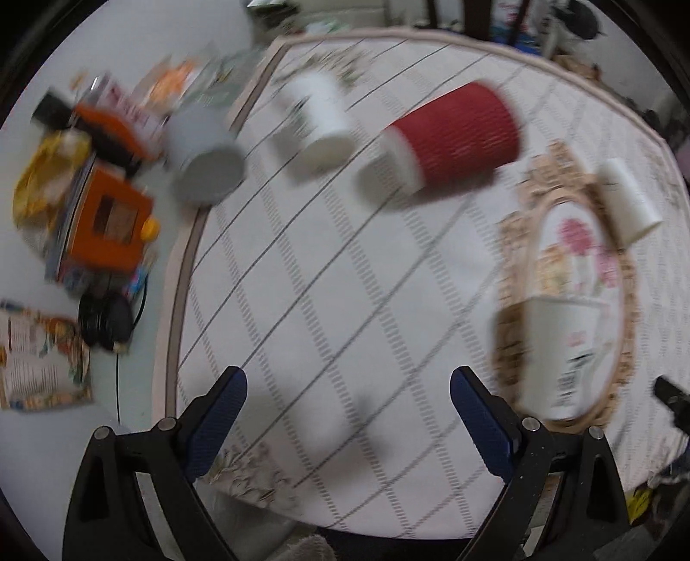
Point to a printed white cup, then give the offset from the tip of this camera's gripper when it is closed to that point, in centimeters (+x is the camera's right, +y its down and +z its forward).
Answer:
(561, 354), offset (14.1, 0.6, -0.2)

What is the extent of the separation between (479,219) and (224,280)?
0.246 m

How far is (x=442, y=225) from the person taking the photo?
0.214 metres

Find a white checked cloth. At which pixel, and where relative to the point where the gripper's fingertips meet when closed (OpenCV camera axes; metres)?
(328, 276), offset (-0.016, -0.048, 0.093)

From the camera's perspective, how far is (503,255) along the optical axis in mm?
202

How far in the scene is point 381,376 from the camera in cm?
20.4

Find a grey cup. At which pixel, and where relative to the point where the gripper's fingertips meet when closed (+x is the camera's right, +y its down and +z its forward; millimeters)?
[205, 156], offset (-128, -157, 61)

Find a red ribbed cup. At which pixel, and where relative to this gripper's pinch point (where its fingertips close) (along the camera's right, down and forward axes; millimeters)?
(449, 143), offset (75, -144, 32)

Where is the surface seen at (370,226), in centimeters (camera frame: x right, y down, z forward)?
(2.0, -5.7, 22.4)

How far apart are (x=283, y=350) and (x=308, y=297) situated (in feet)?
0.167

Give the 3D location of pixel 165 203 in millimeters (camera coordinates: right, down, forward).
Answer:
(-245, -120, 281)

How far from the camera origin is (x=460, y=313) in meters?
0.201

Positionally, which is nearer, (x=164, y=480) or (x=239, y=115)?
(x=164, y=480)

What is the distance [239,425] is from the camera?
0.706 ft

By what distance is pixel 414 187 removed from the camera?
19.3 centimetres

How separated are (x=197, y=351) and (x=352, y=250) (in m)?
0.184

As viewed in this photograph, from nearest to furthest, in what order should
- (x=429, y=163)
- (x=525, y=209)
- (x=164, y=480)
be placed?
(x=164, y=480) < (x=429, y=163) < (x=525, y=209)

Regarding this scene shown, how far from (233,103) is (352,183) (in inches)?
9.71

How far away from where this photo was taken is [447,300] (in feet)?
0.671

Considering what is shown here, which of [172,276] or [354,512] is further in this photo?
[172,276]

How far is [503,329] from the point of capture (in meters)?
0.193
